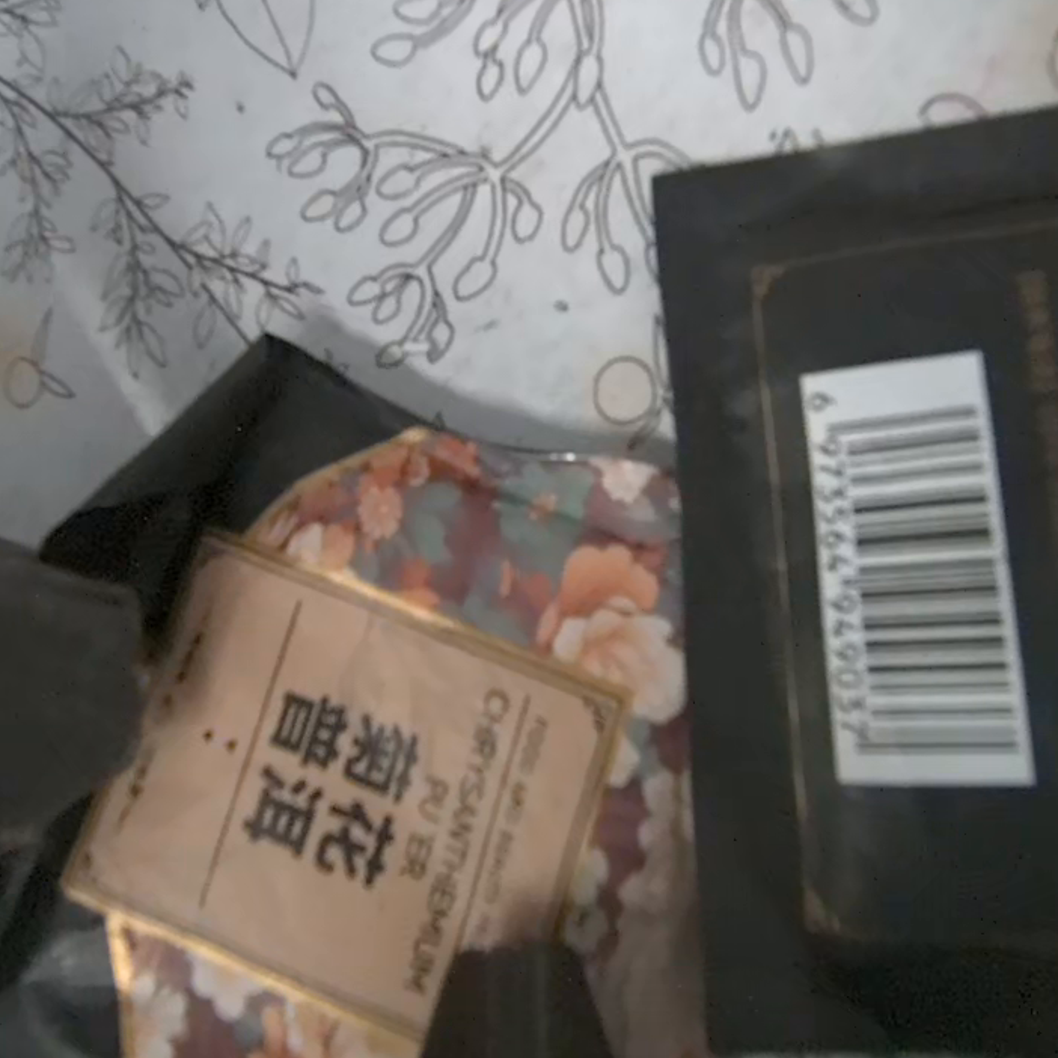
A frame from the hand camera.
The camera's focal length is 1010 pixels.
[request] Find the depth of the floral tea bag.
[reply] 0.102 m
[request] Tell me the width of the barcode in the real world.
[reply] 0.016 m
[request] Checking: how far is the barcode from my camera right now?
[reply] 0.093 m
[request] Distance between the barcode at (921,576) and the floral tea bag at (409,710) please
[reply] 0.050 m
